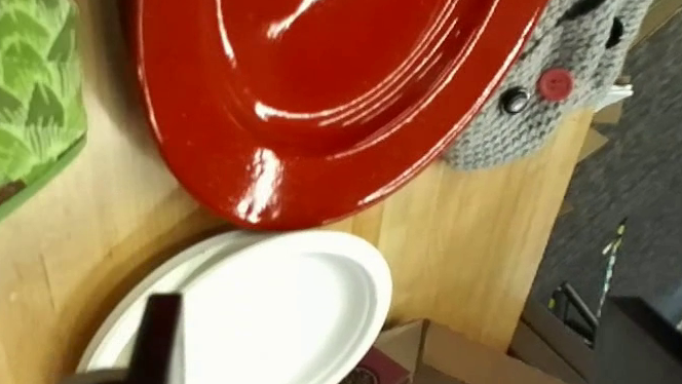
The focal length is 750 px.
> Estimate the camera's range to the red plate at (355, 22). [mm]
353
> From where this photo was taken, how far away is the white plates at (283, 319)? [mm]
429
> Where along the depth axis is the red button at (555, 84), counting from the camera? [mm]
448
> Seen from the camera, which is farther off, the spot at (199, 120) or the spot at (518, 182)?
spot at (518, 182)
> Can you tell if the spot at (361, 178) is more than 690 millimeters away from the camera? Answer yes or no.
No
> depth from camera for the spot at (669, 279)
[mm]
4427
